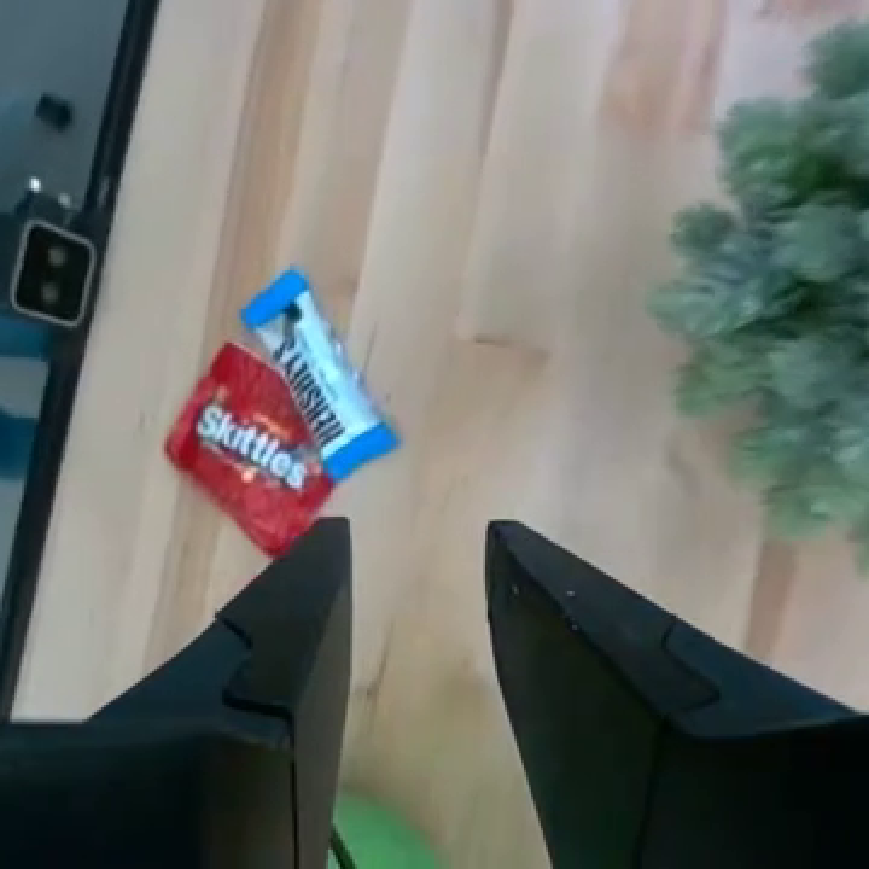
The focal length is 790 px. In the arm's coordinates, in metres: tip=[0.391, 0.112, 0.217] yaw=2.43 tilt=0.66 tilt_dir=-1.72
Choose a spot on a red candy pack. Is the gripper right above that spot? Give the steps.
Red candy pack: pixel (240, 447)
Going straight down, the gripper lands at: (605, 575)
Offset right in the picture ≈ -0.154 m
Offset up in the picture ≈ 0.057 m
Picture right, in the arm's axes = (cos(yaw), sin(yaw)) = (cos(2.43), sin(2.43)) = (-0.757, 0.653)
Picture up, in the arm's axes = (-sin(yaw), cos(yaw)) = (-0.653, -0.757)
Move = offset right × picture right + offset up × picture up = -0.154 × (-0.757, 0.653) + 0.057 × (-0.653, -0.757) = (0.079, -0.144) m
Goal = tip + move = (0.391, 0.112) + (0.079, -0.144) = (0.470, -0.032) m
Length of the move = √(0.079² + (-0.144)²) = 0.164 m
Lined up (within 0.02 m)? 0.164 ≥ 0.02, so no
